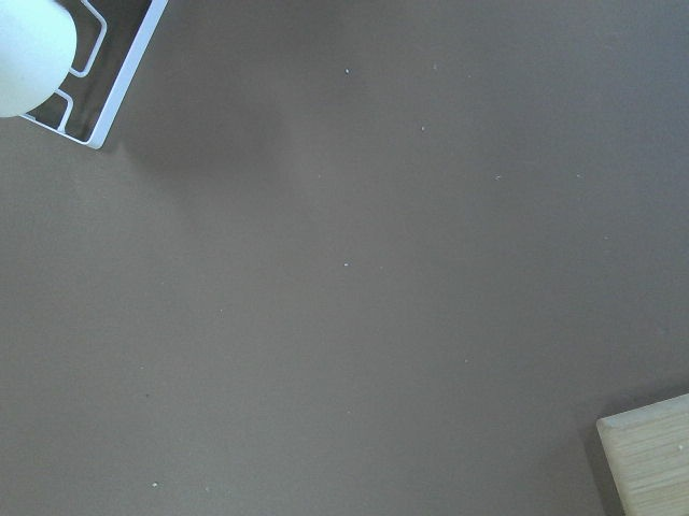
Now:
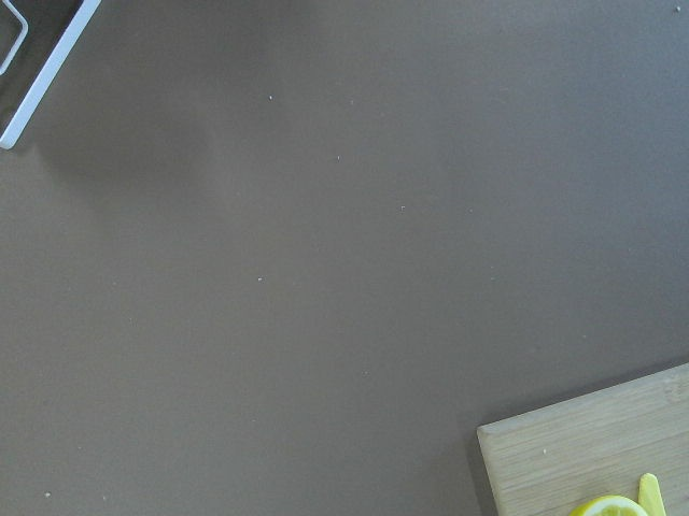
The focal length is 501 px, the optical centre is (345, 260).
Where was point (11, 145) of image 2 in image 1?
[99, 145]
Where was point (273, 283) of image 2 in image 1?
[361, 268]
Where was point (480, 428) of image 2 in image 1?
[600, 421]
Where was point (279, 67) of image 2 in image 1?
[354, 37]
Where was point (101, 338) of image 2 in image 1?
[194, 330]
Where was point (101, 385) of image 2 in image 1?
[197, 377]
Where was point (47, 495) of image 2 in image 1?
[155, 485]
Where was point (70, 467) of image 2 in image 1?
[173, 457]
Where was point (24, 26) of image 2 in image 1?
[103, 25]
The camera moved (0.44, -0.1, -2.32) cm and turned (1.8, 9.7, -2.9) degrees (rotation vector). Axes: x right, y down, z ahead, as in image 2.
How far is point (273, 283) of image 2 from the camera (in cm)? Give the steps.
Same point in image 1: (361, 268)
Lens distortion: small
With the camera's turn undone = (361, 268) rotated by (-1.8, -9.7, 2.9) degrees = (275, 283)
Shift in x = 275 - 273 = 2 px, too small to triangulate
Depth ≈ 36.7 cm
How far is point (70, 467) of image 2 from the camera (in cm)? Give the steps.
Same point in image 1: (173, 457)
Lens distortion: small
With the camera's turn undone = (173, 457) rotated by (-1.8, -9.7, 2.9) degrees = (57, 480)
Shift in x = 57 - 70 = -13 px
Pixels from centre = 57 - 345 = -288 px
Depth = (focal length · move right - pixels from centre · move ahead) / shift = (501 · 0.44 - (-288) · (-2.32)) / (-13) = (220.44 - 668.16) / (-13) = -447.72 / (-13) = 34.4 cm
